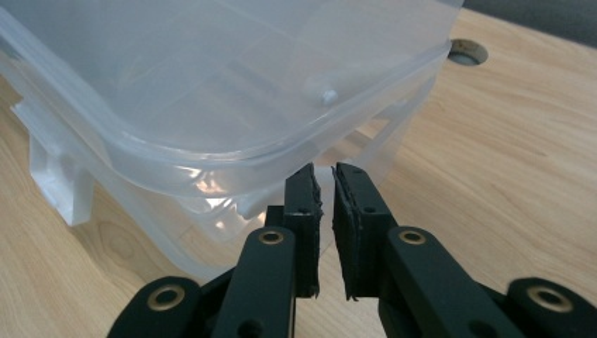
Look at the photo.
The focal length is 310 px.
which one is more distant the point at (82, 200) or the point at (572, 148)
Return JSON.
=> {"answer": "point at (572, 148)"}
From the camera, how far is the point at (496, 285)? Measure in metres. Return JSON.
=> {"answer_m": 0.209}
What depth does the camera see the point at (424, 251) at? Measure in metres. Return JSON.
=> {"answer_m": 0.066}
